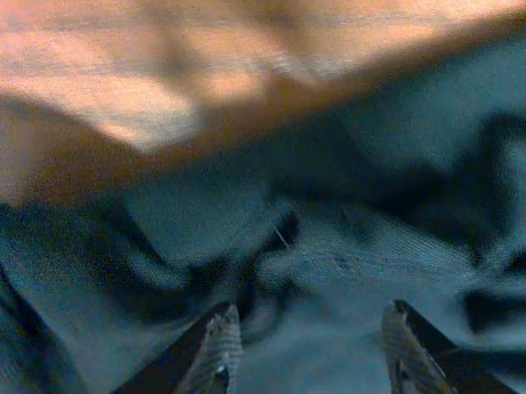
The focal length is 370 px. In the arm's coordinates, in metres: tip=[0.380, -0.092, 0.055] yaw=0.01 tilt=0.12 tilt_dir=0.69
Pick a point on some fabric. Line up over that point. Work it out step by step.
Fabric: at (464, 195)
Going straight down, the gripper lands at: (299, 253)
Gap right in the image ~ 0.057 m
Gap up in the image ~ 0.017 m
Image right, in the arm's axes = (cos(yaw), sin(yaw)) = (cos(0.01), sin(0.01)) = (1.000, 0.010)
Image up, in the arm's axes = (-sin(yaw), cos(yaw)) = (-0.010, 1.000)
Move = gap right * image right + gap up * image up = 0.057 * (1.000, 0.010) + 0.017 * (-0.010, 1.000) = (0.057, 0.018) m
New position = tip + move = (0.380, -0.092) + (0.057, 0.018) = (0.437, -0.074) m
Length of the move = sqrt(0.057**2 + 0.018**2) = 0.060 m
Lined up before moving (within 0.02 m)? 0.060 >= 0.02, so no
